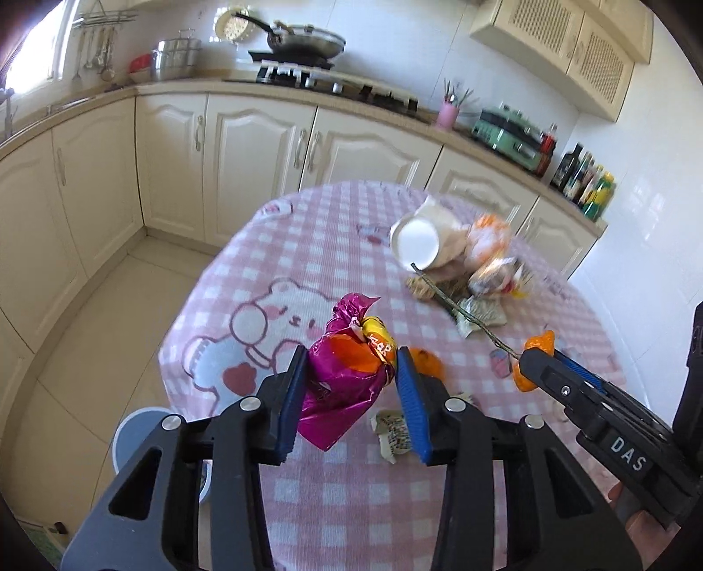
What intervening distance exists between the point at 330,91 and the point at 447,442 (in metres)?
0.975

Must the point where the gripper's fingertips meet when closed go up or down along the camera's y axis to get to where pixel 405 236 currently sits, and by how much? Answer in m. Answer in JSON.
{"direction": "up", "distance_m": 0.082}

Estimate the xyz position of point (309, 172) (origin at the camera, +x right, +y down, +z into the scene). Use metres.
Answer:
(-0.141, -0.381, 0.848)

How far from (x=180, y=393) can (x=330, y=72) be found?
98.7cm

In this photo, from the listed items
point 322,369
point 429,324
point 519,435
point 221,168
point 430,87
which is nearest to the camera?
point 519,435

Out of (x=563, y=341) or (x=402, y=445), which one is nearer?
(x=402, y=445)

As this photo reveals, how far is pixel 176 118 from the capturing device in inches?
28.23

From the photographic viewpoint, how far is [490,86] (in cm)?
93.5

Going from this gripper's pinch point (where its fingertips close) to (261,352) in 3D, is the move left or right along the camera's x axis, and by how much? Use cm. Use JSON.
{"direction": "left", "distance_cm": 5.5}

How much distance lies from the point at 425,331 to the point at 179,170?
1.118 meters

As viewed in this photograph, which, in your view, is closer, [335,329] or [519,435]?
[519,435]

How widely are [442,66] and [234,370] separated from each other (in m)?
1.436

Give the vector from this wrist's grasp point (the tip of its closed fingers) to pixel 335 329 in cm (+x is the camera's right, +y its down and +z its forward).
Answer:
(-0.8, -1.4, 0.0)

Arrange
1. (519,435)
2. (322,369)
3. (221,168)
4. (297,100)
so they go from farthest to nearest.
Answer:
(221,168) > (297,100) > (322,369) > (519,435)

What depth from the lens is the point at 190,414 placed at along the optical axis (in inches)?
5.02

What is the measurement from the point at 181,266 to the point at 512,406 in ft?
4.208

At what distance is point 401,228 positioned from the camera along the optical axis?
0.845ft

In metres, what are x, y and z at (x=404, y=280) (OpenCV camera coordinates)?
(0.049, -0.005, 0.249)

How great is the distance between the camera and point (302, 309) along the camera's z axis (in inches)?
7.57

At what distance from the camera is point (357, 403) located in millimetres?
109

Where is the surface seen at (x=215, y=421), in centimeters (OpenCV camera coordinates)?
(-4.3, 4.3, 7.1)

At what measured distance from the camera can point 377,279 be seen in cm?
24.1

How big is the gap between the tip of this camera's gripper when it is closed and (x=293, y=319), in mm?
67

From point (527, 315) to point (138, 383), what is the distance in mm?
1043

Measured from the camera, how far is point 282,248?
0.235 meters

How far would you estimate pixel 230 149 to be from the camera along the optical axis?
0.805 m

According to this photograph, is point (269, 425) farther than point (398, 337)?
No
